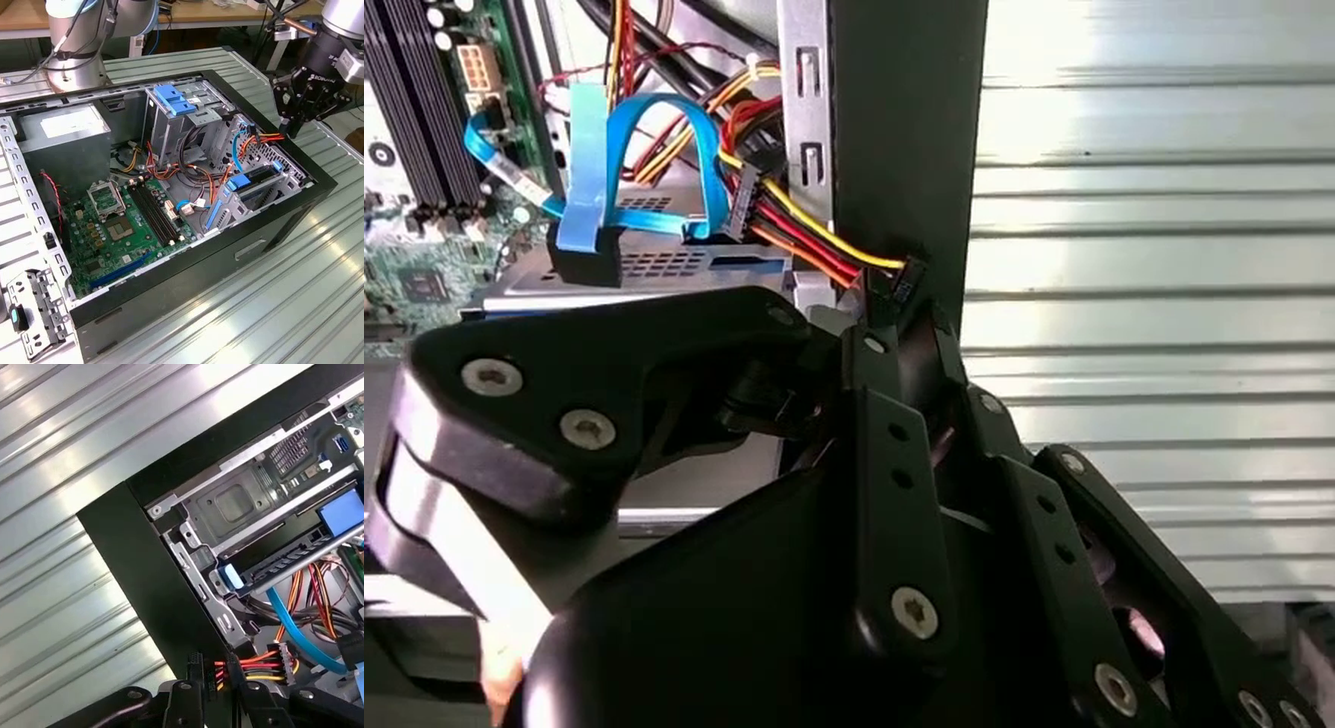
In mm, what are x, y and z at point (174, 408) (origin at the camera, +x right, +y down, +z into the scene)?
(-8, -161, 352)

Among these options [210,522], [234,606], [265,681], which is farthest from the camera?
[210,522]

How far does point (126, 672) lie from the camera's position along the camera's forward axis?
1.168ft

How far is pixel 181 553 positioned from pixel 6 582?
0.282 metres

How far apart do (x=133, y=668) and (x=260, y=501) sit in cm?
24.6

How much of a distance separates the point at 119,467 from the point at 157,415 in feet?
0.248

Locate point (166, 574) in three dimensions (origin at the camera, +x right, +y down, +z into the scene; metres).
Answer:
(-0.009, 0.017, 0.177)

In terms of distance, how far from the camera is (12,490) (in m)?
0.365

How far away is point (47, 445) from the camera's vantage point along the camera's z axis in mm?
361

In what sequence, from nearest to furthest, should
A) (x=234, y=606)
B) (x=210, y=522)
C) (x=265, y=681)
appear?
(x=265, y=681), (x=234, y=606), (x=210, y=522)

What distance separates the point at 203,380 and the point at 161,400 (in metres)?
0.054

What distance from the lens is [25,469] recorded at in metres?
0.364

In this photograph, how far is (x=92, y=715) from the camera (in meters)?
0.092

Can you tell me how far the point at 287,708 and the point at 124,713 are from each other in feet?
0.190

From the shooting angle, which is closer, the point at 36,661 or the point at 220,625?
the point at 220,625

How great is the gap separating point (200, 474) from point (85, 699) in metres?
0.313

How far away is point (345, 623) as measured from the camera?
287mm

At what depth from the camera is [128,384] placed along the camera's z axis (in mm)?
355

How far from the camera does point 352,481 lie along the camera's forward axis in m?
0.188

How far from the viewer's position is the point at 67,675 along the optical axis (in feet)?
1.183

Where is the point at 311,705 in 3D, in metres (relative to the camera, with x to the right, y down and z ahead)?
(0.045, 0.055, 0.099)

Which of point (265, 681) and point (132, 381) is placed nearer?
point (265, 681)

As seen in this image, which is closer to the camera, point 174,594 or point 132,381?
point 174,594
